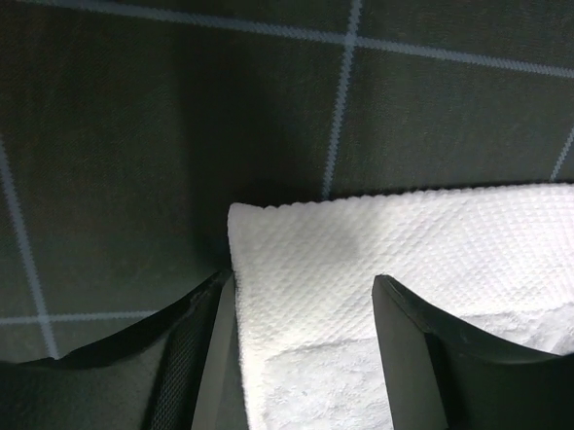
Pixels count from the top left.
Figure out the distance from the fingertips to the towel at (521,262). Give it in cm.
11.6 centimetres

